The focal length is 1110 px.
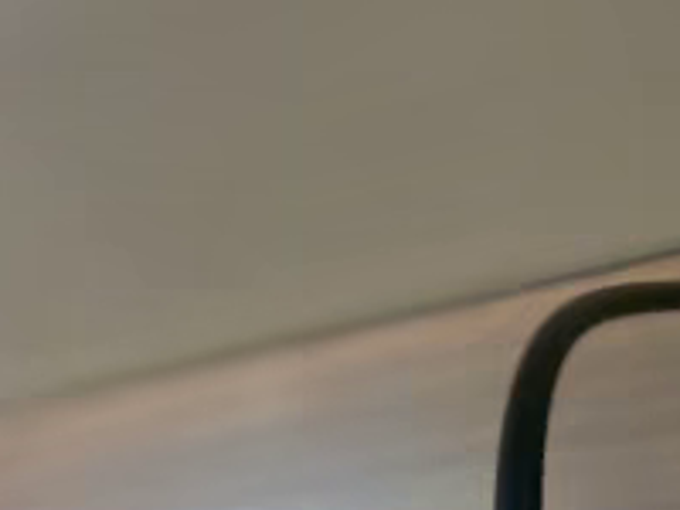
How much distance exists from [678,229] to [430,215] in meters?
0.13

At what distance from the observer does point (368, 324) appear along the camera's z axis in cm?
66.4

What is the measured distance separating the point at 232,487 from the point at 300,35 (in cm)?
31.0

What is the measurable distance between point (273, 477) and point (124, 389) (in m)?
0.14

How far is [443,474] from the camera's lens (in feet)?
1.94

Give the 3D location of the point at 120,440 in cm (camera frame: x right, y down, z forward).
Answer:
(-13.4, 11.6, 72.2)

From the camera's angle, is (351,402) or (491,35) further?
(351,402)

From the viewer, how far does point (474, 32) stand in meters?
0.44

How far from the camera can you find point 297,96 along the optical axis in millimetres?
486

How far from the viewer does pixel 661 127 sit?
492mm

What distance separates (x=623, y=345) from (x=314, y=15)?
0.25 metres

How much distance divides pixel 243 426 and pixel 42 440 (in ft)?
0.52

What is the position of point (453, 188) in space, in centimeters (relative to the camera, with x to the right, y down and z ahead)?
(5.8, -3.3, 54.1)

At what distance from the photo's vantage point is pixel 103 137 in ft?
1.70

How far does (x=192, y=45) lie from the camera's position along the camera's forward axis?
1.512ft

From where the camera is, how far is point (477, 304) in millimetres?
631

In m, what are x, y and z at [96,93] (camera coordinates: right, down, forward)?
(-0.101, -0.069, 0.491)

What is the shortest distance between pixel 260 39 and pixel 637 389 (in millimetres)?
262

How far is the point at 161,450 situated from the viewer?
0.70 m
